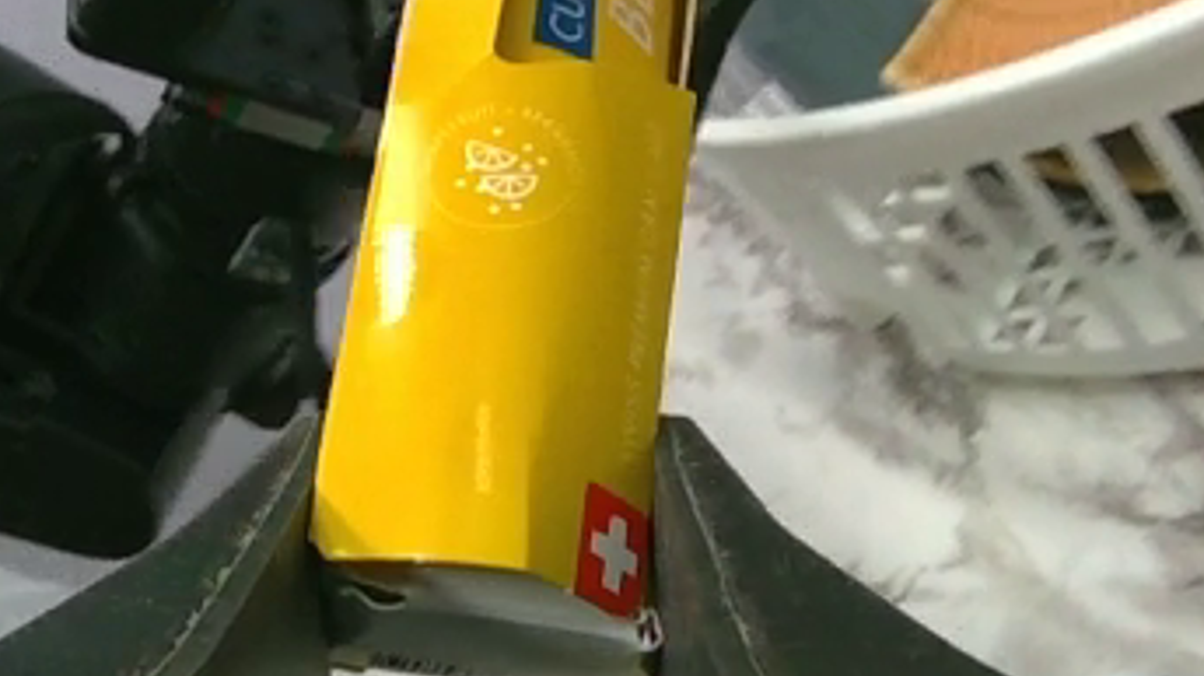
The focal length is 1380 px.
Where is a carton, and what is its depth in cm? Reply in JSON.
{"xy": [537, 82], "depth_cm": 14.7}
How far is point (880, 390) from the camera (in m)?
0.587
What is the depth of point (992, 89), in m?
0.393
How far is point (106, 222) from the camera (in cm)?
34.7
